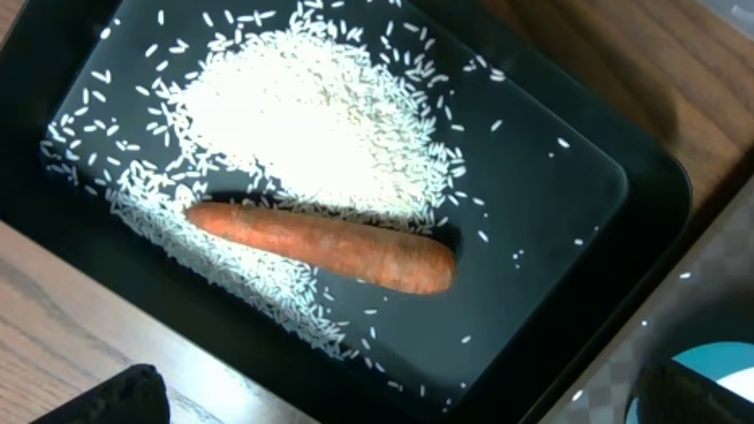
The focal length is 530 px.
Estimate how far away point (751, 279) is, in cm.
26.7
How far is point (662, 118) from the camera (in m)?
0.254
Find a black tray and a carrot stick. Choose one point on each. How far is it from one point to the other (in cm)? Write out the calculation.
Black tray: at (536, 311), depth: about 26.9 cm
Carrot stick: at (400, 261), depth: about 24.1 cm
Offset in the image plane: about 7.5 cm
Depth offset = 26.9 - 24.1 = 2.8 cm
Total distance = sqrt(offset in the image plane^2 + depth offset^2) = sqrt(7.5^2 + 2.8^2) = 8.0 cm
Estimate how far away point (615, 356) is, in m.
0.275
